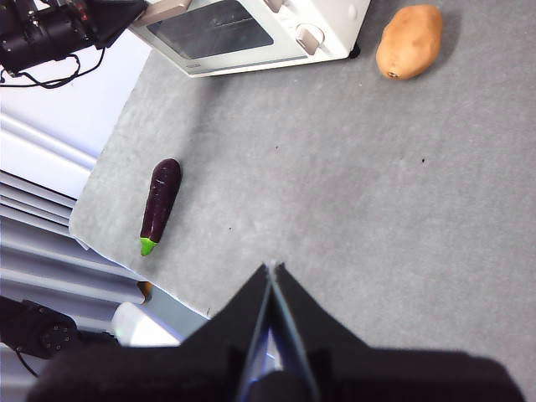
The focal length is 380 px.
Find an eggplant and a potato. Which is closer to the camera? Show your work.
Eggplant: at (166, 179), depth ≈ 64.4 cm
Potato: at (410, 45), depth ≈ 41.2 cm
Compare the depths: 41.2 < 64.4
Closer to the camera: potato
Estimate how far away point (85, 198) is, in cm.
87.3
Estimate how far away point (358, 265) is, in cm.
40.8
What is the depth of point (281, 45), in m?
0.522
